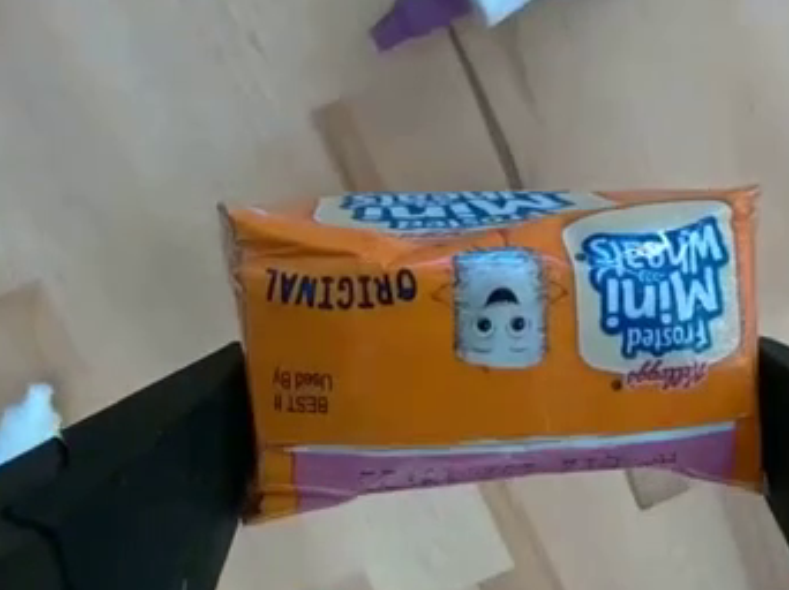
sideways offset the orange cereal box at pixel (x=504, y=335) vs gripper left 0.004 m
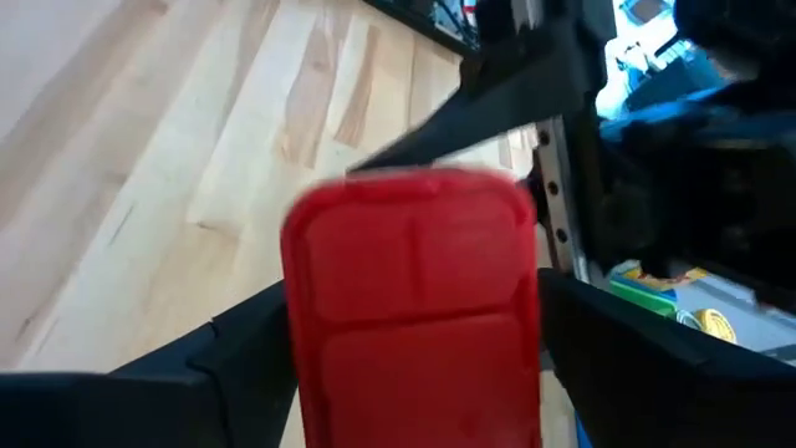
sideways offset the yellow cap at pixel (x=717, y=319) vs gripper right 0.311 m
